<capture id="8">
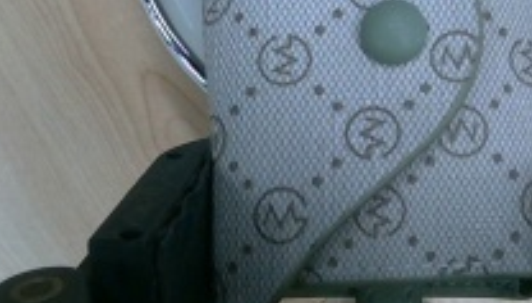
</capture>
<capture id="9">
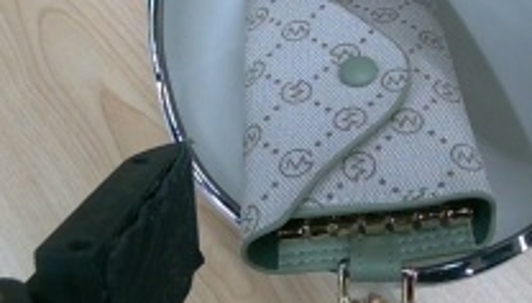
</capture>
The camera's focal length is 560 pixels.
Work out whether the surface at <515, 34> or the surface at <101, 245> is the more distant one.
I think the surface at <515, 34>.
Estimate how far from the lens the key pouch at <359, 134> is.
About 0.136 m from the camera.
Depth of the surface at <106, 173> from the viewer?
Estimated at 0.231 m.
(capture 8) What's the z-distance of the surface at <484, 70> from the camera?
0.082 m.
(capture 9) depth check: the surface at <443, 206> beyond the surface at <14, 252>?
no
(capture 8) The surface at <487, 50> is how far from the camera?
Roughly 0.082 m.
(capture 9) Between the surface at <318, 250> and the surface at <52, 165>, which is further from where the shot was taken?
The surface at <52, 165>, it's more distant.
